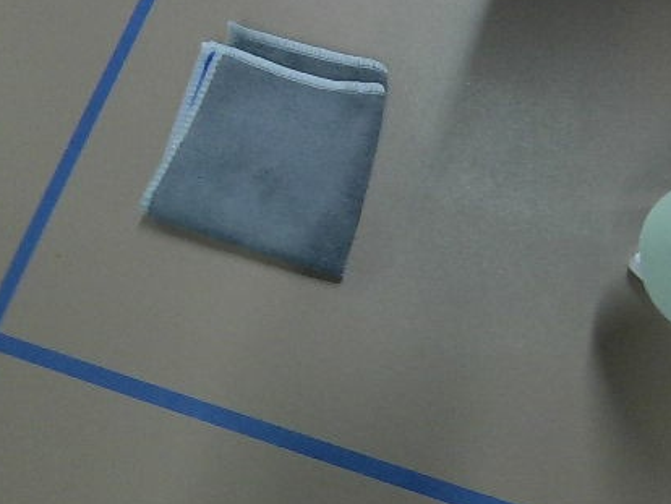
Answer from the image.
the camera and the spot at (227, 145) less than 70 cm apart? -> yes
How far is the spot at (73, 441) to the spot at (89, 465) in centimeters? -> 1.6 cm
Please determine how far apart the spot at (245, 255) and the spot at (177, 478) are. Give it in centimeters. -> 12.7 cm
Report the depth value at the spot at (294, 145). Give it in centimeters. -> 44.5 cm
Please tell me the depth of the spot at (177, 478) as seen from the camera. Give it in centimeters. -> 41.0 cm
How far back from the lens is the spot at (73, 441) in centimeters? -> 41.9 cm
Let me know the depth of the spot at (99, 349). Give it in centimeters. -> 43.2 cm
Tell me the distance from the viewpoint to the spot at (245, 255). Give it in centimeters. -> 44.0 cm
